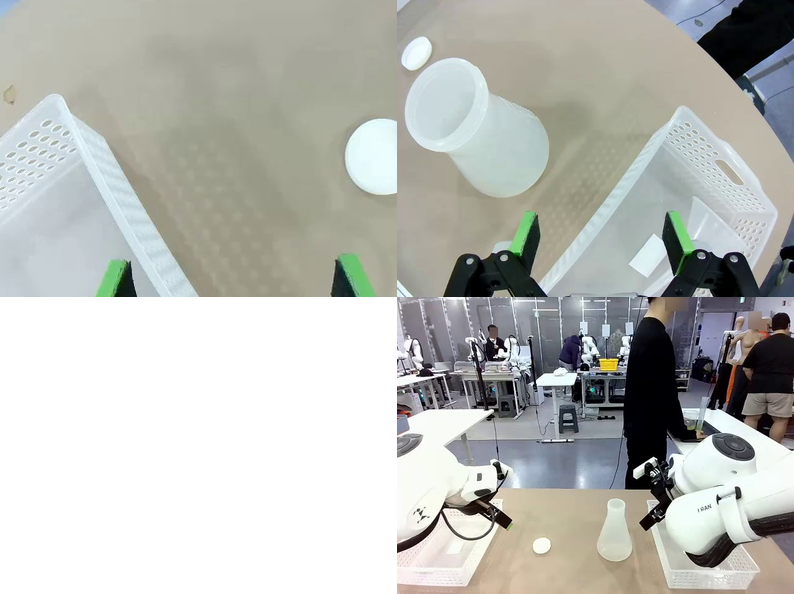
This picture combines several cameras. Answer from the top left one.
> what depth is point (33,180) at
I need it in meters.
0.267
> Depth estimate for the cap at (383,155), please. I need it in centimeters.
22.3
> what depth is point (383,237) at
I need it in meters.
0.222
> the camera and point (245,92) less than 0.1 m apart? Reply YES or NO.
NO
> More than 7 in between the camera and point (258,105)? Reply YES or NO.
YES
